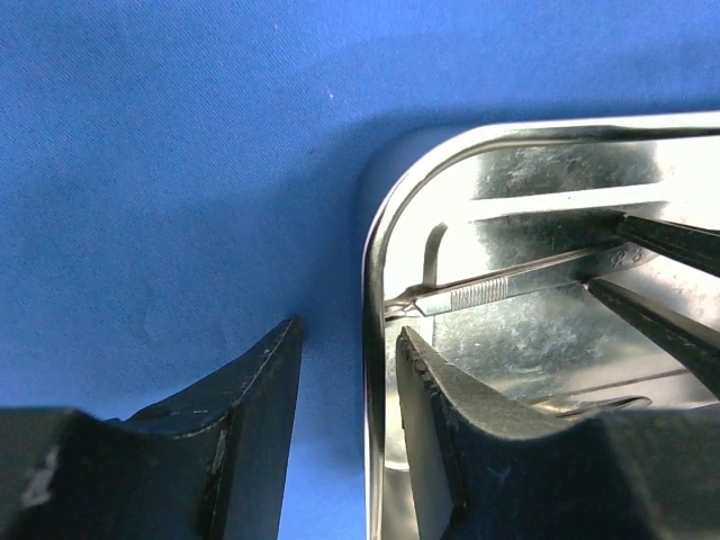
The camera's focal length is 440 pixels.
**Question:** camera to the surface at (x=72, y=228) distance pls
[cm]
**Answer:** 12 centimetres

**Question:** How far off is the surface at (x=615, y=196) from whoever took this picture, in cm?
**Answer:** 15 centimetres

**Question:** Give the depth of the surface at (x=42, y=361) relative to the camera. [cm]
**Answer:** 13 centimetres

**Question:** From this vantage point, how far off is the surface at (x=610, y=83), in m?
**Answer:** 0.14 metres

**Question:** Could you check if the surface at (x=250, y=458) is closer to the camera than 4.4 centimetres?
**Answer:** No

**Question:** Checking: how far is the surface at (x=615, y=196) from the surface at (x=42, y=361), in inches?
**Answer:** 8 inches

